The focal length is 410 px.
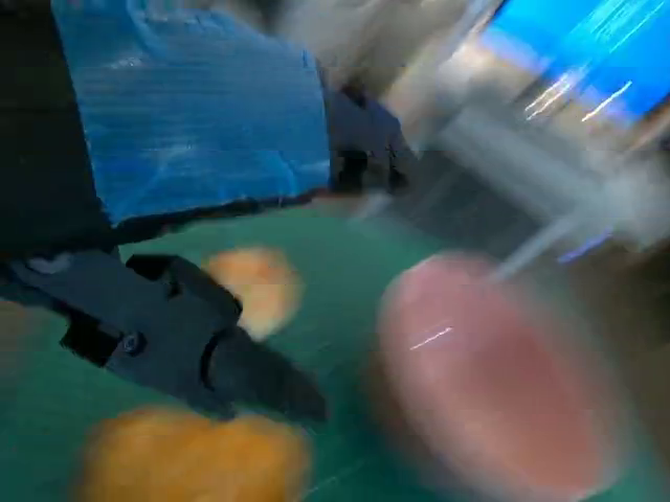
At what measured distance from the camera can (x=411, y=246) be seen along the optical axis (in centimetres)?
43.2

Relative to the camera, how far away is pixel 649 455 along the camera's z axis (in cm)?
40.9

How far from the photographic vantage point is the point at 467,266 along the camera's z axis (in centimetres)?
29.3

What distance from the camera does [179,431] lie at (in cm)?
19.7

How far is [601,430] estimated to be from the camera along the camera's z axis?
10.49 inches

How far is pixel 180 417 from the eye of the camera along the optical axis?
202 millimetres

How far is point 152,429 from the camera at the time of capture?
19.5 centimetres
